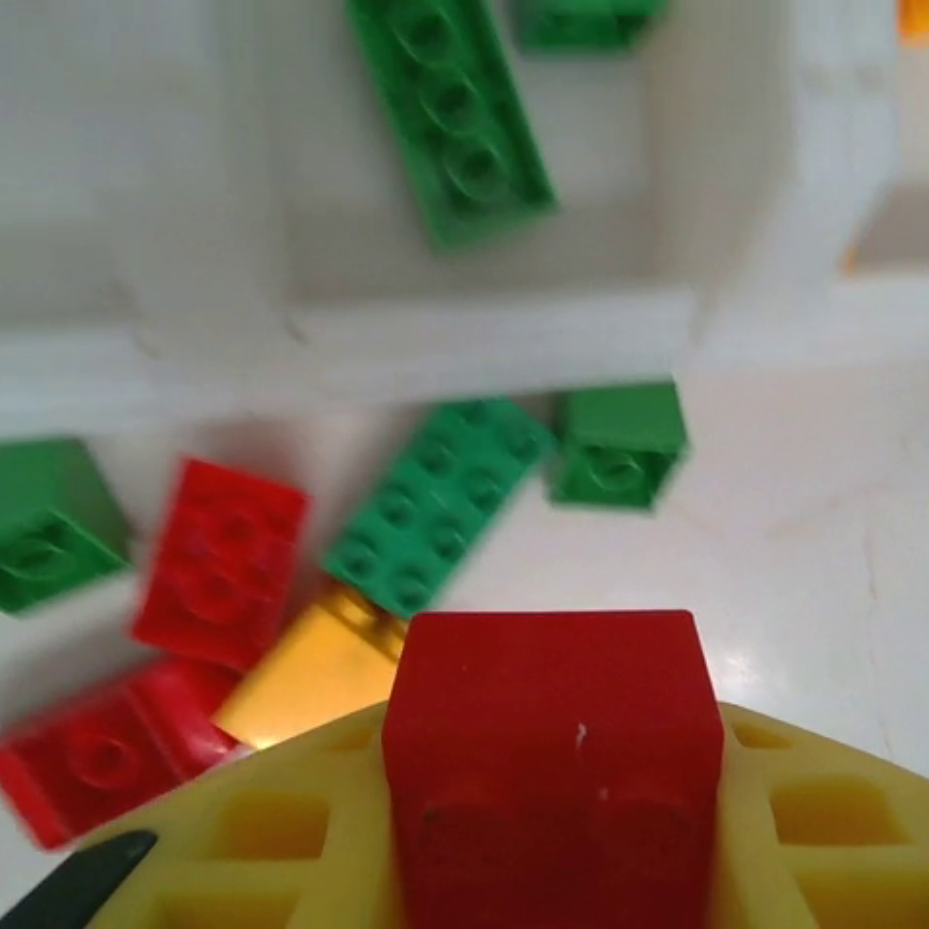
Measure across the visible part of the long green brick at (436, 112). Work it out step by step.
Real size ≈ 3.1 cm
Opposite edges: (393, 128), (515, 83)
Size in pixels = √((515 − 393)² + (128 − 83)²) = 130 px
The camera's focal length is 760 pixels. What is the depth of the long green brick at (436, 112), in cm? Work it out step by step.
Depth = focal length × real size ÷ size in pixels = 760 × 3.1 ÷ 130 = 18.1 cm
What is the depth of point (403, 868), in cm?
5.8
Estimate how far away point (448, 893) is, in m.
0.07
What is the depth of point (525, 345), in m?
0.18
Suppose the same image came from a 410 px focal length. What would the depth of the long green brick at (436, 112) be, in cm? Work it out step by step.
Depth = focal length × real size ÷ size in pixels = 410 × 3.1 ÷ 130 = 9.8 cm
